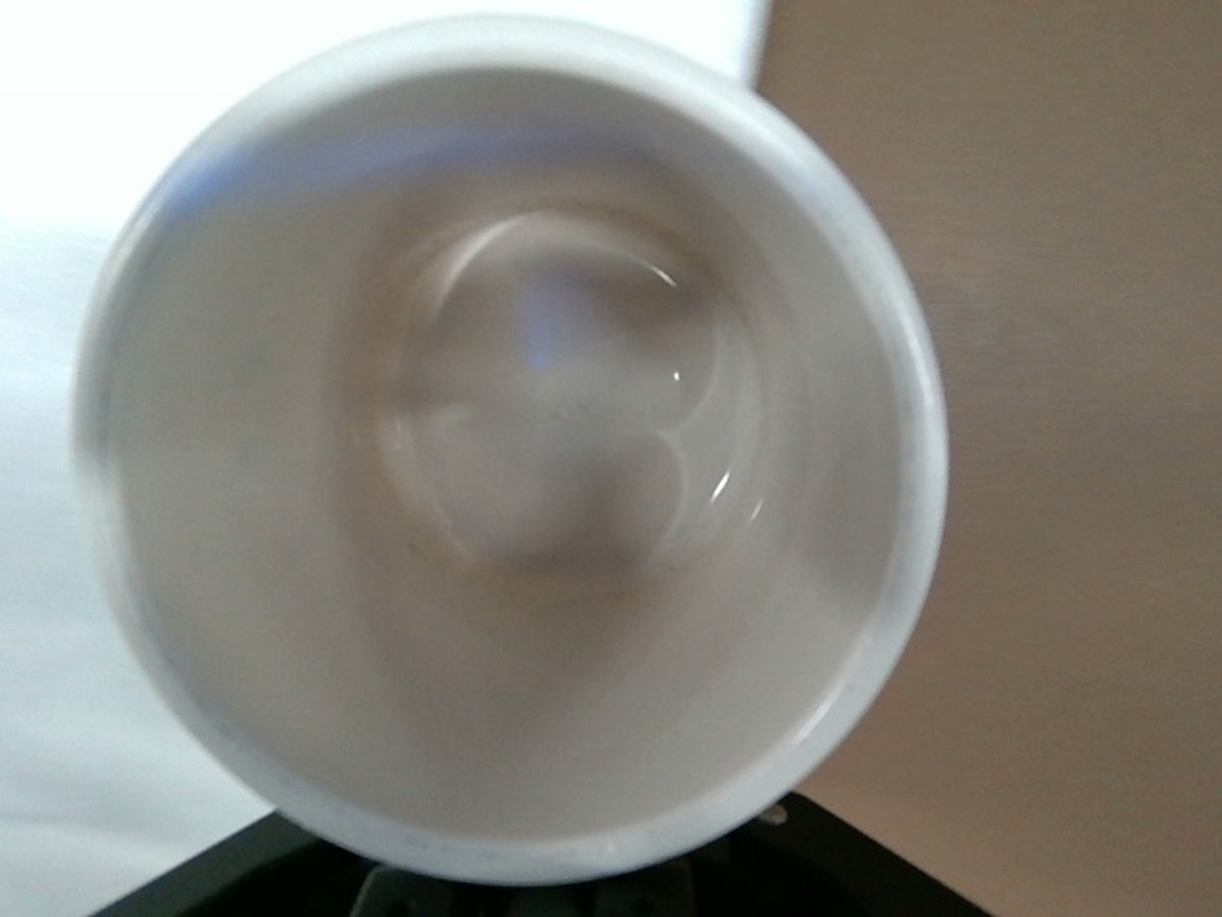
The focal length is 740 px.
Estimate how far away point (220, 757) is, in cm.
8.5
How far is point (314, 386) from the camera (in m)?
0.126
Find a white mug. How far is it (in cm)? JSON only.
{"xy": [510, 421], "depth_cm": 15.9}
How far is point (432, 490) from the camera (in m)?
0.160
